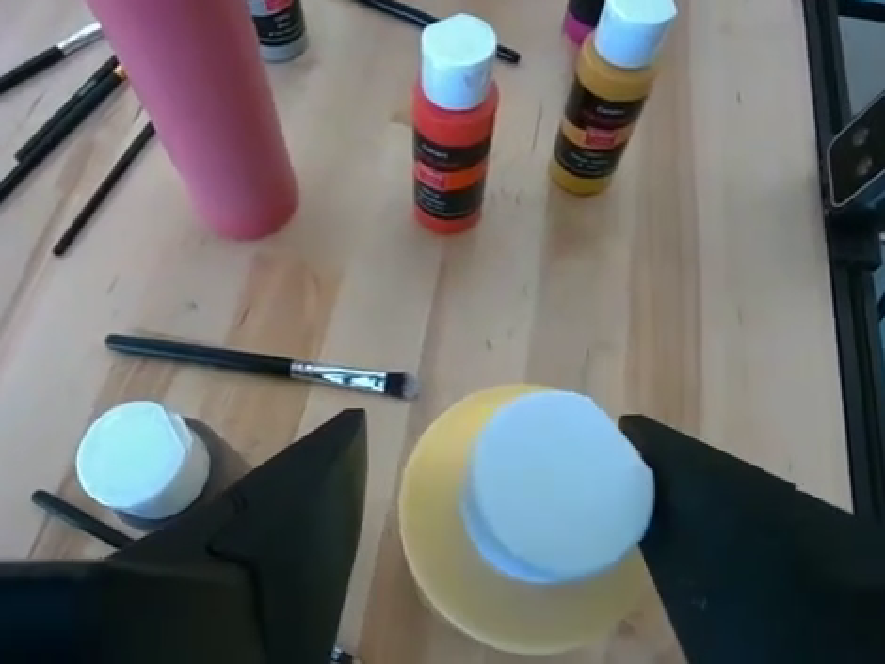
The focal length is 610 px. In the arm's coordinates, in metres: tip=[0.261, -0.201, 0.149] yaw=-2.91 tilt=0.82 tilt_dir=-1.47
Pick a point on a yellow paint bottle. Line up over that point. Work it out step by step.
Yellow paint bottle: pixel (526, 520)
Where the gripper would land: (494, 437)
Gap right in the picture ≈ 0.000 m
Gap up in the picture ≈ -0.017 m
Picture right, in the arm's axes = (cos(yaw), sin(yaw)) = (cos(-2.91), sin(-2.91)) = (-0.973, -0.230)
Picture up, in the arm's axes = (-sin(yaw), cos(yaw)) = (0.230, -0.973)
Move = gap right × picture right + gap up × picture up = 0.000 × (-0.973, -0.230) + (-0.017) × (0.230, -0.973) = (-0.004, 0.017) m
Target = tip + move = (0.261, -0.201) + (-0.004, 0.017) = (0.257, -0.184) m
Length of the move = √((-0.004)² + 0.017²) = 0.017 m
Lined up already (within 0.02 m)? 0.017 < 0.02, so yes
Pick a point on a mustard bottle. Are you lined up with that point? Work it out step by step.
Mustard bottle: pixel (607, 93)
Where the gripper would land: (494, 437)
Gap right in the picture ≈ 0.068 m
Gap up in the picture ≈ 0.166 m
Picture right, in the arm's axes = (cos(yaw), sin(yaw)) = (cos(-2.91), sin(-2.91)) = (-0.973, -0.230)
Picture up, in the arm's axes = (-sin(yaw), cos(yaw)) = (0.230, -0.973)
Move = gap right × picture right + gap up × picture up = 0.068 × (-0.973, -0.230) + 0.166 × (0.230, -0.973) = (-0.028, -0.177) m
Target = tip + move = (0.261, -0.201) + (-0.028, -0.177) = (0.233, -0.378) m
Length of the move = √((-0.028)² + (-0.177)²) = 0.179 m
Lined up (within 0.02 m)? 0.179 ≥ 0.02, so no
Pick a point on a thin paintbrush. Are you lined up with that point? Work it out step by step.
Thin paintbrush: pixel (255, 365)
Where the gripper would land: (494, 437)
Gap right in the picture ≈ -0.072 m
Gap up in the picture ≈ 0.071 m
Picture right, in the arm's axes = (cos(yaw), sin(yaw)) = (cos(-2.91), sin(-2.91)) = (-0.973, -0.230)
Picture up, in the arm's axes = (-sin(yaw), cos(yaw)) = (0.230, -0.973)
Move = gap right × picture right + gap up × picture up = -0.072 × (-0.973, -0.230) + 0.071 × (0.230, -0.973) = (0.086, -0.053) m
Target = tip + move = (0.261, -0.201) + (0.086, -0.053) = (0.347, -0.254) m
Length of the move = √(0.086² + (-0.053)²) = 0.101 m
Lined up (within 0.02 m)? 0.101 ≥ 0.02, so no
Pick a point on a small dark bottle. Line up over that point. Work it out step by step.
Small dark bottle: pixel (142, 463)
Where the gripper would land: (494, 437)
Gap right in the picture ≈ -0.077 m
Gap up in the picture ≈ 0.006 m (measured parallel to the ground, though from here the point appears below the landing spot)
Picture right, in the arm's axes = (cos(yaw), sin(yaw)) = (cos(-2.91), sin(-2.91)) = (-0.973, -0.230)
Picture up, in the arm's axes = (-sin(yaw), cos(yaw)) = (0.230, -0.973)
Move = gap right × picture right + gap up × picture up = -0.077 × (-0.973, -0.230) + 0.006 × (0.230, -0.973) = (0.076, 0.012) m
Target = tip + move = (0.261, -0.201) + (0.076, 0.012) = (0.337, -0.189) m
Length of the move = √(0.076² + 0.012²) = 0.077 m
Lined up already (within 0.02 m)? 0.077 ≥ 0.02, so no
